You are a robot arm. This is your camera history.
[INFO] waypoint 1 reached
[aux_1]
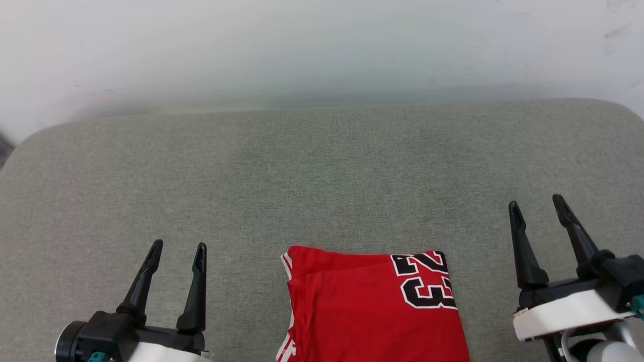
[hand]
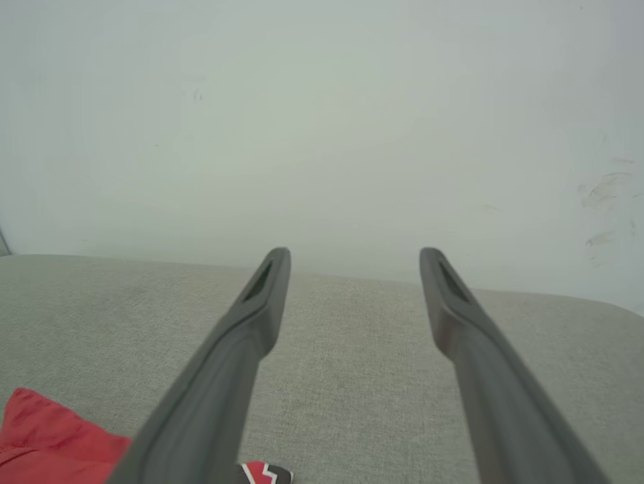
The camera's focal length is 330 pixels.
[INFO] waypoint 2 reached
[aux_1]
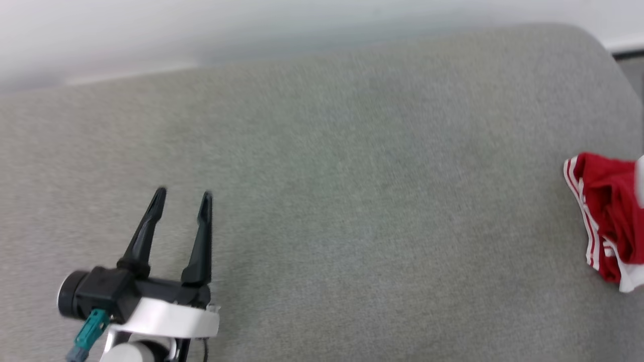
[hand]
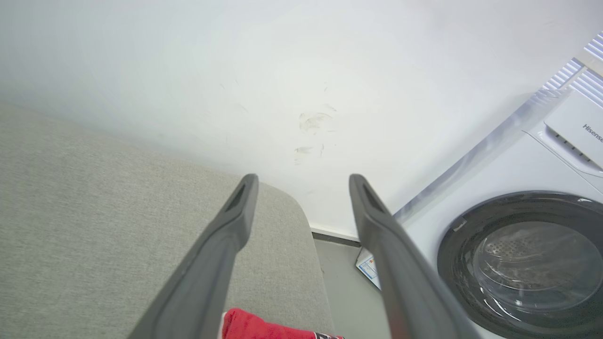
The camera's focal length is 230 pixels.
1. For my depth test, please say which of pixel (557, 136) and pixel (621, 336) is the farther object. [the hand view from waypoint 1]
Looks like pixel (557, 136).
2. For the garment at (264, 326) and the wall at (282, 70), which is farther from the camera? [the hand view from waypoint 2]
My answer is the wall.
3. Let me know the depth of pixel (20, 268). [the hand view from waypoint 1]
Roughly 56.0cm.
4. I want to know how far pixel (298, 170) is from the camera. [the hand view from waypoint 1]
63.6cm.
